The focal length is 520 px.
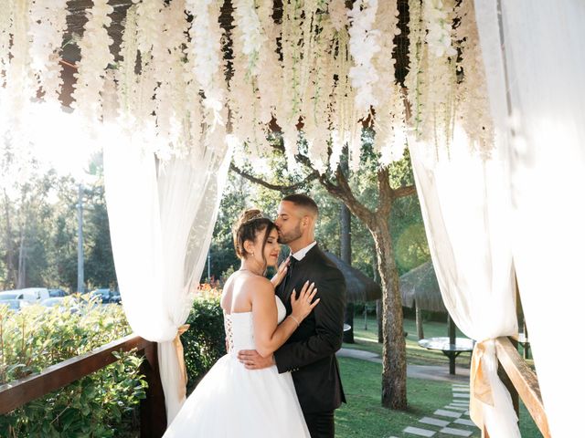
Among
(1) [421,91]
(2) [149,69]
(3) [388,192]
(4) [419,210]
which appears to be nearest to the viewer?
(1) [421,91]

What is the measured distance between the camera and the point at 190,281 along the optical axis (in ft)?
11.4

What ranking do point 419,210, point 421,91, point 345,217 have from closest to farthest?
1. point 421,91
2. point 345,217
3. point 419,210

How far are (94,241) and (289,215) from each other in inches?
1085

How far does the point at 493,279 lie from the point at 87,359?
2.15 meters

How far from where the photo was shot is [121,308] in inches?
148

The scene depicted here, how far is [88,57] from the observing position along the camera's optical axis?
183 cm

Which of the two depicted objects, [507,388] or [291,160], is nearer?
[291,160]

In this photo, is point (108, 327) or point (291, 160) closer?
point (291, 160)

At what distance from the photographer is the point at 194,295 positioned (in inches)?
139

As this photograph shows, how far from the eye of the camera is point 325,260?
2.80m

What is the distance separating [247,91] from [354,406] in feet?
16.8

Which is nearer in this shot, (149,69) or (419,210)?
(149,69)

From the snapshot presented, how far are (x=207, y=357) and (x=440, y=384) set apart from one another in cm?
384

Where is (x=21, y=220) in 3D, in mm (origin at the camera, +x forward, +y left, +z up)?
(28156, 14770, -75)

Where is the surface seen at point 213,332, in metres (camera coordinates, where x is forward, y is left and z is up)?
(5.93, 0.91, -1.31)

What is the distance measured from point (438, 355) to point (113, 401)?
30.7ft

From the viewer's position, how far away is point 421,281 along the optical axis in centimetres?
1086

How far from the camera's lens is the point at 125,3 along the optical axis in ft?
6.30

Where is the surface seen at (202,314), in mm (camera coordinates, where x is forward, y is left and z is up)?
(5574, 971, -1031)

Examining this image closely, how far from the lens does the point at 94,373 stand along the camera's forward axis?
2.88 m

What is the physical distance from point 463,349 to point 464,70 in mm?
6960

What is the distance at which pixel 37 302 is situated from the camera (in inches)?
129
